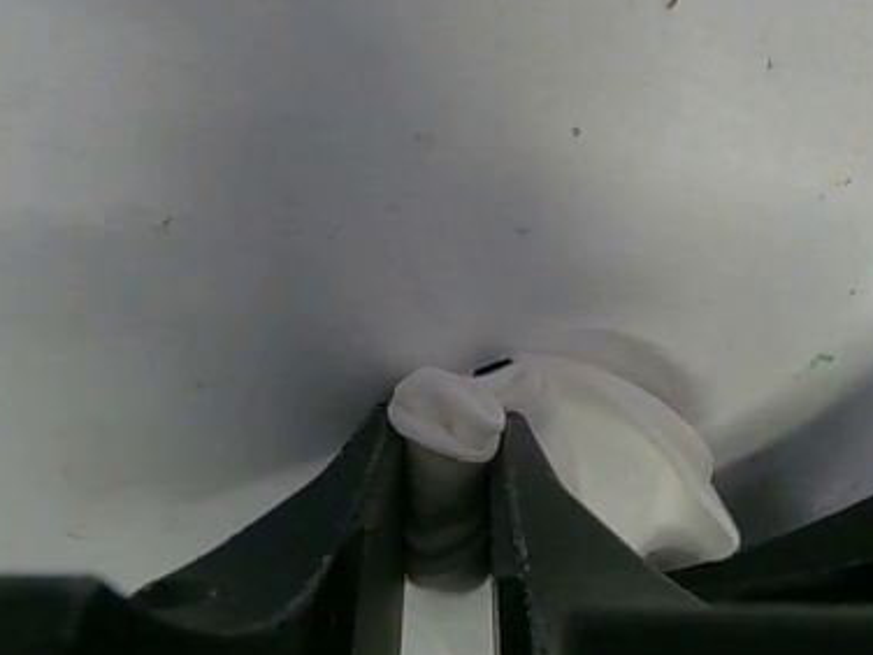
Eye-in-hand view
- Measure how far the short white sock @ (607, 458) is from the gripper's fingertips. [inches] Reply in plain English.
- Around 1.3 in to the short white sock @ (607, 458).
